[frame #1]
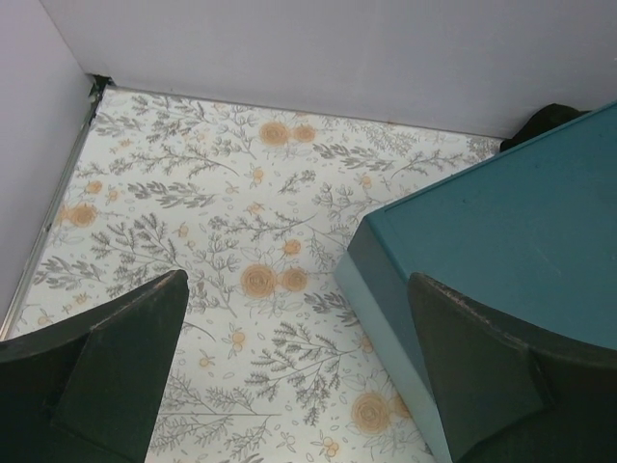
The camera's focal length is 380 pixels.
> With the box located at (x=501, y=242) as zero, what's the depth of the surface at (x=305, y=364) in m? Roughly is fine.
0.11
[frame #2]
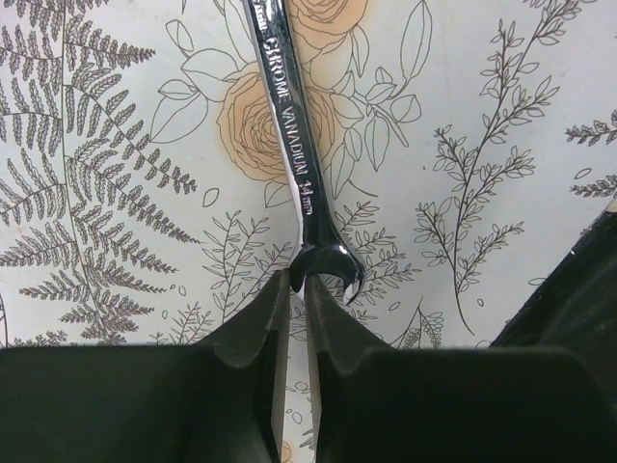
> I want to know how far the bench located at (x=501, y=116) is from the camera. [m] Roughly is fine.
0.12
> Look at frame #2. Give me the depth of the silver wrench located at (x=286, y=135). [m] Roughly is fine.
0.12
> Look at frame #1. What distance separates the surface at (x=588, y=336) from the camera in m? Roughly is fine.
0.27
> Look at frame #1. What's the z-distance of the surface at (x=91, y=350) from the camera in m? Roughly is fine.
0.08
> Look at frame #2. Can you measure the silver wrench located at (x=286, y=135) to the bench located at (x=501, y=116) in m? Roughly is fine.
0.07
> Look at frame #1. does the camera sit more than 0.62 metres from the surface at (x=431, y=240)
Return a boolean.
False
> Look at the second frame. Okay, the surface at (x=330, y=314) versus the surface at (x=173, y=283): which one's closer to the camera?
surface at (x=330, y=314)
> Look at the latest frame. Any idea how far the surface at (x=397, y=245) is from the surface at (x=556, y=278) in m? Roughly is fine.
0.06
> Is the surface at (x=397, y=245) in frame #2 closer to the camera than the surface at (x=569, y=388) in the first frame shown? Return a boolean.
False
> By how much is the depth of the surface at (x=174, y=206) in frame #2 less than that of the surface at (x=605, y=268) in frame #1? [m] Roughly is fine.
0.15
